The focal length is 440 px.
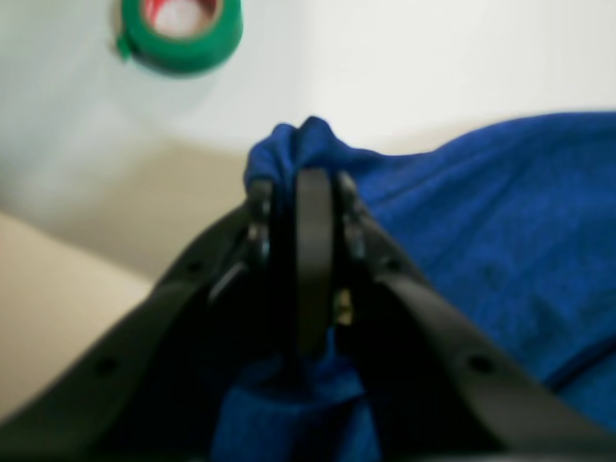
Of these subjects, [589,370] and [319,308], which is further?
[589,370]

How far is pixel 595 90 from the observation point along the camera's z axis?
7.42 inches

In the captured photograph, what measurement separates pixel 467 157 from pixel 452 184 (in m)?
0.012

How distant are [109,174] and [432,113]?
0.463 ft

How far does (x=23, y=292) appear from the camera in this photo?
0.568ft

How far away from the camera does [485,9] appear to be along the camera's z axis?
19.9cm

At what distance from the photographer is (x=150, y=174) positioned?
18.4cm

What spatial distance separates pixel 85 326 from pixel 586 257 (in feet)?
0.646

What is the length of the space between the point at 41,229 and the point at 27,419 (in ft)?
0.495

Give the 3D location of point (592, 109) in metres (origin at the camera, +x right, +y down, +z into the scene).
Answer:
(0.120, -0.051, 0.183)

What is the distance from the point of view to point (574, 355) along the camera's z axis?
16.0 centimetres

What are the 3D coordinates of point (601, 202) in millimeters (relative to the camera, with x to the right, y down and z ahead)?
(116, -11, 173)

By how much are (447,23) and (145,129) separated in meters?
0.144

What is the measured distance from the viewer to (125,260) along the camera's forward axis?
17.5cm

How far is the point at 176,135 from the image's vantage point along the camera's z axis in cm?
18.8

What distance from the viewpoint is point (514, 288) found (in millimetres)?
164

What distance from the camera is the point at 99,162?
0.609 ft

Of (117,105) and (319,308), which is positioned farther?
(117,105)

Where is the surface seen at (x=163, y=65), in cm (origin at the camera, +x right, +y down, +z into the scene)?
(-6.5, -7.4, 19.1)

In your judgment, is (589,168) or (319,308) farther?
(589,168)

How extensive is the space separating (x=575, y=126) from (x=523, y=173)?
30 mm
